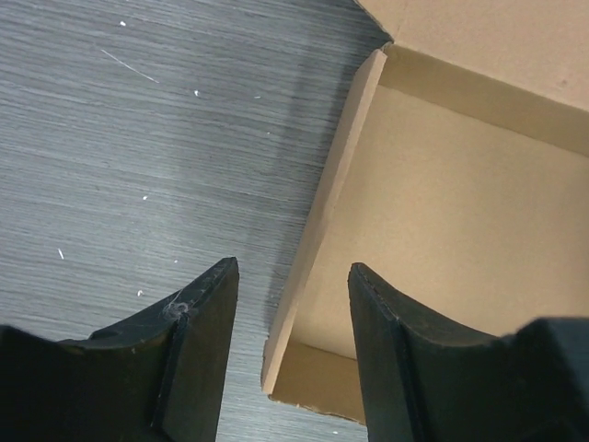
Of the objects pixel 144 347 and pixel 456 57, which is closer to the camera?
pixel 144 347

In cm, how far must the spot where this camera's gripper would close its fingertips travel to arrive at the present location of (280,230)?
8.6

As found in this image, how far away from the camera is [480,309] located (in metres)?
0.25

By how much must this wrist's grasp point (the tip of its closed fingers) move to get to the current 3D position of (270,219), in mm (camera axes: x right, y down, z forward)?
(-14, -19, 83)

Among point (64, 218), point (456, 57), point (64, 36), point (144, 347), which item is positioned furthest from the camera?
point (64, 218)

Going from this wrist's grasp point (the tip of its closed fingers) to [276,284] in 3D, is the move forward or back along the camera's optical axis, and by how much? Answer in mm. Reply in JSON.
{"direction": "forward", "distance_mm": 93}

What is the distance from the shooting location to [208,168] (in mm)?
225

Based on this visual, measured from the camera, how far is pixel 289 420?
265mm

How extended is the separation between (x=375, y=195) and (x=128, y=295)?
0.18m

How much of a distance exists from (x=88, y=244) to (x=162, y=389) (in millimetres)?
201

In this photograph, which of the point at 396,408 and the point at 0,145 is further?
the point at 0,145

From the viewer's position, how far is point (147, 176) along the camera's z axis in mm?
225

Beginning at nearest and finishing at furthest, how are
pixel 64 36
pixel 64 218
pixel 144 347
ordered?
pixel 144 347 < pixel 64 36 < pixel 64 218

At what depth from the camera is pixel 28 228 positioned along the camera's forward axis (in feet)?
0.76

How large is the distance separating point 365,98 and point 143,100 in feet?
0.45

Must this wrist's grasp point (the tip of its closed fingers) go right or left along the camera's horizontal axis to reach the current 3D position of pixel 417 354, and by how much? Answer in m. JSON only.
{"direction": "right", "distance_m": 0.024}

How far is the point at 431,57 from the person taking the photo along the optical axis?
157mm

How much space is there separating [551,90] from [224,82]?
6.64 inches

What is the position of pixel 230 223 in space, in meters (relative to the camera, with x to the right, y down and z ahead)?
(-0.042, 0.000, 0.233)

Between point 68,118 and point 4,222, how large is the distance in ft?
0.27

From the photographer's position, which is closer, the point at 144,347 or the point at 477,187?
the point at 144,347

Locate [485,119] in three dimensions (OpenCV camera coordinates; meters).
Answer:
(0.115, -0.062, 0.216)

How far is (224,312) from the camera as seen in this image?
12.0cm

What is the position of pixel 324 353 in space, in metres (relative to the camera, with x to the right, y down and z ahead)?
(0.020, 0.090, 0.250)

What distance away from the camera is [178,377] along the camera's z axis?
0.244ft

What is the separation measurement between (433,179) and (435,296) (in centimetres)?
8.0

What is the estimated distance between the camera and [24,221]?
23.0cm
